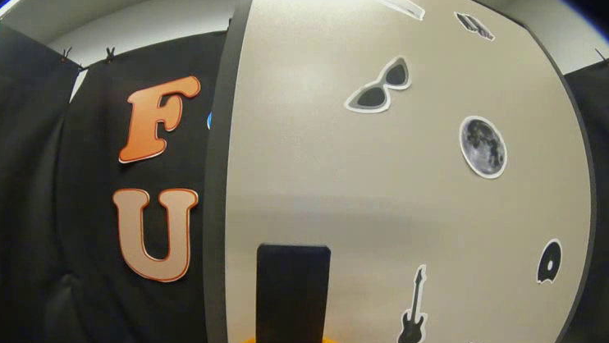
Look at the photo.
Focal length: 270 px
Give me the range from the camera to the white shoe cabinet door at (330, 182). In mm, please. 141 mm
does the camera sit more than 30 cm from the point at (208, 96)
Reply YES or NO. YES
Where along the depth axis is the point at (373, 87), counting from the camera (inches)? 6 in
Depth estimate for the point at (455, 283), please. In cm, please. 13 cm
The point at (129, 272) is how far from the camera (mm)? 593 mm
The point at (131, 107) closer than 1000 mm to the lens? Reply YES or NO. YES
